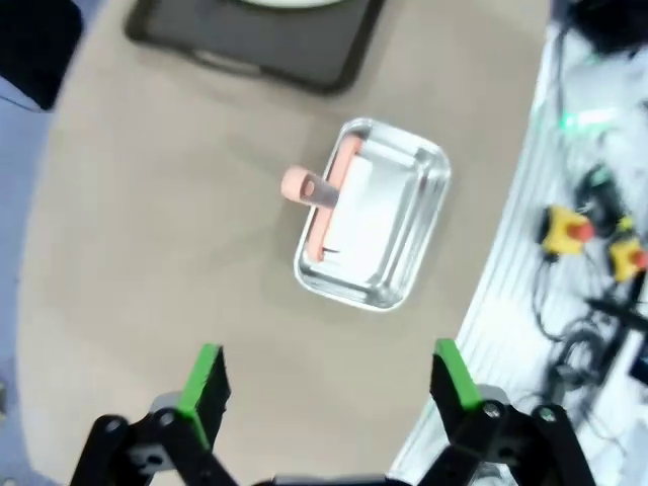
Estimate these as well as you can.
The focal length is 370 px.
measured distance the point at column 545, row 241 to the steel pan at column 430, row 167 (mm): 353
scrubber position in the image: column 304, row 185
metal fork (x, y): not visible
